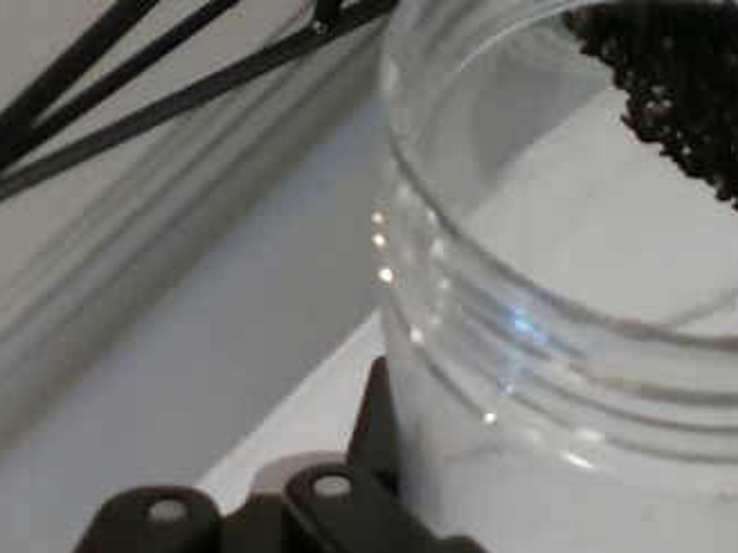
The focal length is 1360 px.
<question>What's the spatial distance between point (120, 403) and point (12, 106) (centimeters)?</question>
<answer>27.7</answer>
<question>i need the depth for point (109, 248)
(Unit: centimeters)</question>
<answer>114.3</answer>
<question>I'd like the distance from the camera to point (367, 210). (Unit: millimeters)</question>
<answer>1076</answer>
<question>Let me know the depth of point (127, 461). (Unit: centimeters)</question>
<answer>105.6</answer>
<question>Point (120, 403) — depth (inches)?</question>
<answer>43.6</answer>
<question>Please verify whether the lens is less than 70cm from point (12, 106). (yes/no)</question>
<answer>no</answer>
